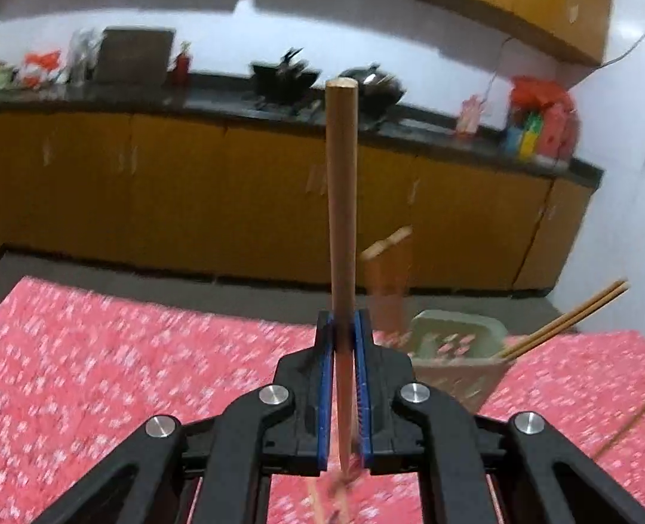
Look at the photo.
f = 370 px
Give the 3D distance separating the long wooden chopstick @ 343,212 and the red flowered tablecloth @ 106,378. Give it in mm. About 380 millimeters.
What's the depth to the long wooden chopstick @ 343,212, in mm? About 91 millimeters.
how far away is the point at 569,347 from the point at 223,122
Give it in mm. About 1256 millimeters.
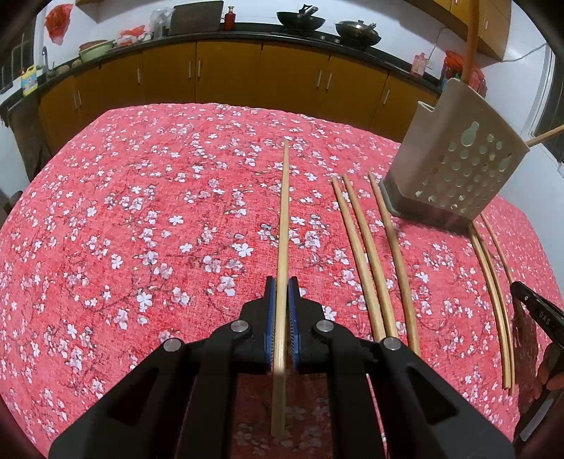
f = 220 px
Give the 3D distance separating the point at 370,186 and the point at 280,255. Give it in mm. About 140 millimeters.
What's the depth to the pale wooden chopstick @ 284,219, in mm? About 159 millimeters.
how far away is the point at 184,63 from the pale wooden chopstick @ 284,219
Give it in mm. About 1328 millimeters.
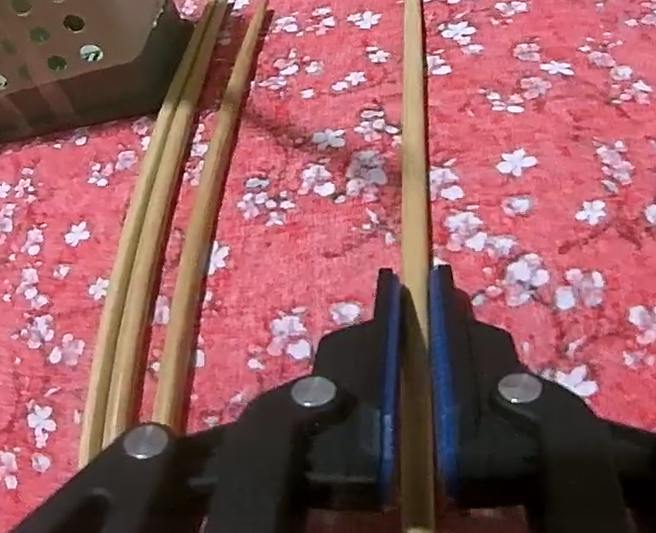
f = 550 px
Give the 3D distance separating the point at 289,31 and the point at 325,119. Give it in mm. About 57 millimeters.
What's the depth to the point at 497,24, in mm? About 176 millimeters.
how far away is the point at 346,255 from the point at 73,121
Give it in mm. About 138 millimeters.
